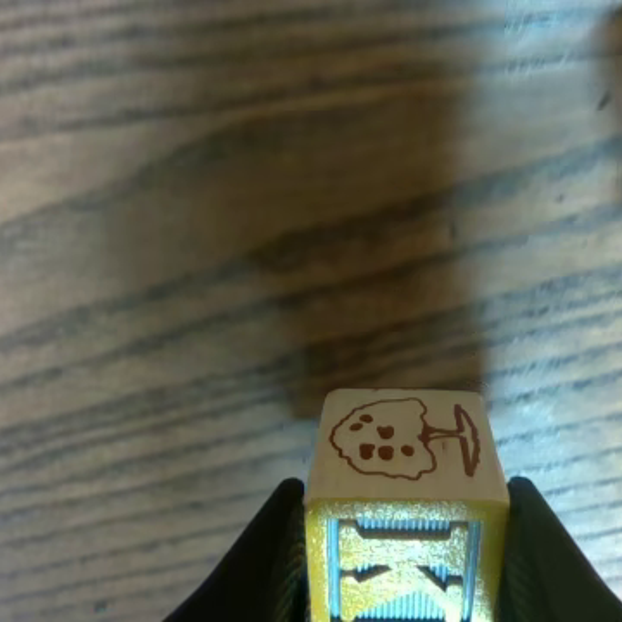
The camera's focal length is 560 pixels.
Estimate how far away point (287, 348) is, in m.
0.103
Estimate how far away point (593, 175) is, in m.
0.091
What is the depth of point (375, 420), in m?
0.096
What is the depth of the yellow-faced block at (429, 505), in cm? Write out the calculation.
Physical span ~ 2.9 cm
Edge pixels: (306, 505), (507, 505)
Span in pixels = 507 - 306 = 201 px
Distance from the camera = focal length * physical span / span in pixels = 560 * 2.9 / 201 = 8.1 cm
